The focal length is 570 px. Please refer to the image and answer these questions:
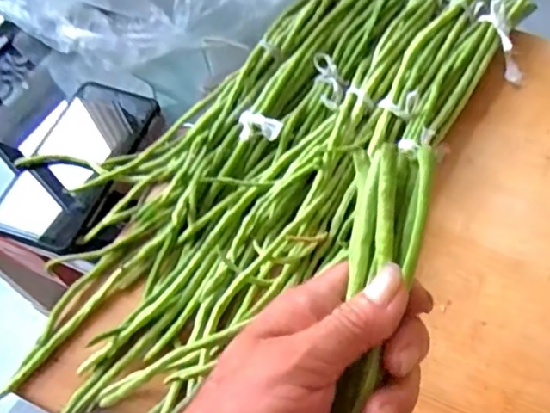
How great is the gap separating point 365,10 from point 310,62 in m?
0.083

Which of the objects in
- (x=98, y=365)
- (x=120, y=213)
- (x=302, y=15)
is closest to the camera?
(x=98, y=365)

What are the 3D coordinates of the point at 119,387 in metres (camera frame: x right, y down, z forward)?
(-0.105, 0.127, 0.404)

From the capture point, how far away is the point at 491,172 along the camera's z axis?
1.553 feet

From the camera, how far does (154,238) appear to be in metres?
0.466

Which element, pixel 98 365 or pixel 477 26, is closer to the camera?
pixel 98 365

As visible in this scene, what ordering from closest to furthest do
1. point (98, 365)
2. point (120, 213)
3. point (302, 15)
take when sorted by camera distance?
point (98, 365)
point (120, 213)
point (302, 15)

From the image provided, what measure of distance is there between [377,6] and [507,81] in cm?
14.1

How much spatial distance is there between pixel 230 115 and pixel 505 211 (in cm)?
24.2

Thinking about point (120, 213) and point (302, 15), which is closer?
point (120, 213)

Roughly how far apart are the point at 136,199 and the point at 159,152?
0.149 ft

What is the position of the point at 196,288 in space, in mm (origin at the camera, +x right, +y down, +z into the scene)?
(-55, 63, 434)

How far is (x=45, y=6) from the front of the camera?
0.612 metres

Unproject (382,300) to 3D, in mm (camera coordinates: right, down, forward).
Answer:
(50, 43, 252)

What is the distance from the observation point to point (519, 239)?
0.438 metres

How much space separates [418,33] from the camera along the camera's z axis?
1.752 feet

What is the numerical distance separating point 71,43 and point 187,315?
0.310m

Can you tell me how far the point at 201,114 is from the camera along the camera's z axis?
1.720 feet

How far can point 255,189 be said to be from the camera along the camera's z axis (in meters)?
0.466

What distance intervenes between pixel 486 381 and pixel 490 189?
0.541 ft

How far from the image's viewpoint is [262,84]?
52.0cm

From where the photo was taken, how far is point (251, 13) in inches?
24.22
